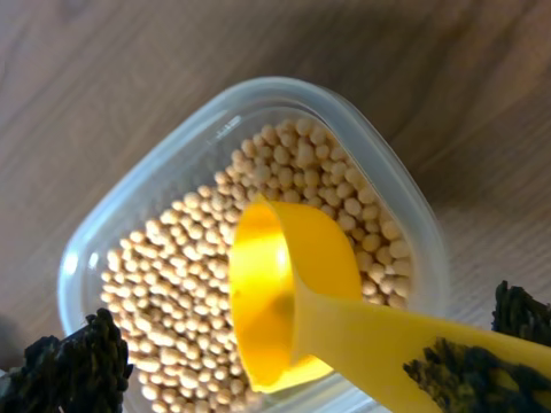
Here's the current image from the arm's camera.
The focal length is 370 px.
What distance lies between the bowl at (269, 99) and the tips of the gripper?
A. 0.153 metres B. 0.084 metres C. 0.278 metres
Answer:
B
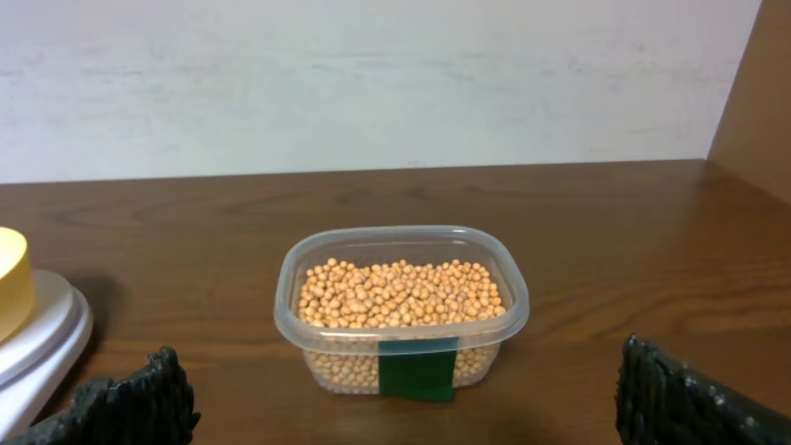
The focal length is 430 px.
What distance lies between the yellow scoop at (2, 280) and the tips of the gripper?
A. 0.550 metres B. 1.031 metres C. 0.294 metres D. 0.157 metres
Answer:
C
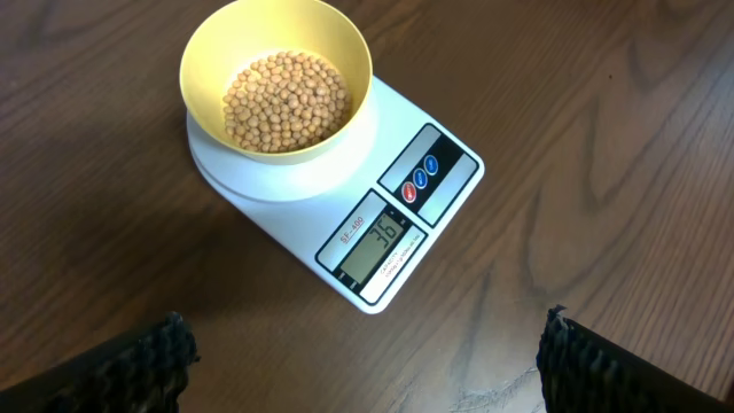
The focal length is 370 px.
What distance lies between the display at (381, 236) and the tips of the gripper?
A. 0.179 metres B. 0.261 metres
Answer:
A
